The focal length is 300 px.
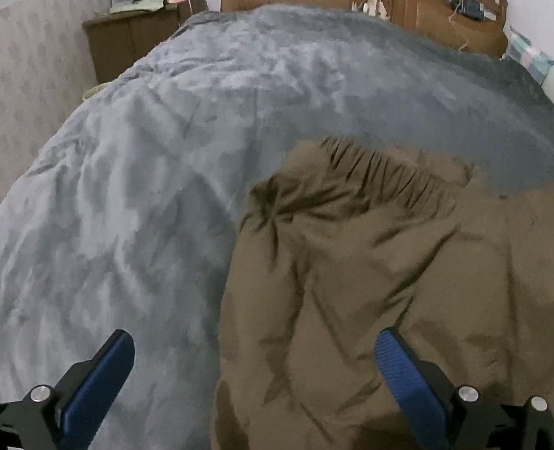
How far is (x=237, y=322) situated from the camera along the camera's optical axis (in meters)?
0.228

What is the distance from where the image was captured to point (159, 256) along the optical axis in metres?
0.289

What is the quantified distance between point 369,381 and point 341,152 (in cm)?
22.6

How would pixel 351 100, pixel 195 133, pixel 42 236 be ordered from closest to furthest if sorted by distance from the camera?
1. pixel 42 236
2. pixel 195 133
3. pixel 351 100

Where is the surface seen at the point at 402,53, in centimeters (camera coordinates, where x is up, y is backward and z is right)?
(71.3, -99.9, 52.9)

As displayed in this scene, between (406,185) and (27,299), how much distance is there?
0.434m

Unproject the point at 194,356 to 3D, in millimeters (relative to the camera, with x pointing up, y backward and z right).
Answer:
(-111, -227, -69)

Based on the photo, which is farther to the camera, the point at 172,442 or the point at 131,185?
the point at 131,185

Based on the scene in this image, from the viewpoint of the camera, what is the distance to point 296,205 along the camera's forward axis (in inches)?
11.65

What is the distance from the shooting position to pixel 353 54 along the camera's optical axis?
2.752 feet

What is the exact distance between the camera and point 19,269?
0.257 m

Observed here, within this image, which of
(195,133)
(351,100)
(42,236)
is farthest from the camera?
(351,100)

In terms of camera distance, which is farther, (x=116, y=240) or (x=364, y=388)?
(x=116, y=240)

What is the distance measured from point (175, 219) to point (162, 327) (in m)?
0.129

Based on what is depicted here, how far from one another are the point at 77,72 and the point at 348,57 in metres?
1.494

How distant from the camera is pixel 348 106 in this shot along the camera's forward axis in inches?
22.39

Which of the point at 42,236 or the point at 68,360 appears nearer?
the point at 68,360

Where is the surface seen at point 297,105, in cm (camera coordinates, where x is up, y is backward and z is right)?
(23.0, -53.9, 4.2)

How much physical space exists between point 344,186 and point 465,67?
5.159 ft

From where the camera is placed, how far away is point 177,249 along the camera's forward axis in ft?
0.977

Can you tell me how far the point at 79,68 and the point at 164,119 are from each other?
1.485m

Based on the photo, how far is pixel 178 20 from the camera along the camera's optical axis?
4.213 feet

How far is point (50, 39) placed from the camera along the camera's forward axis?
95.6 centimetres
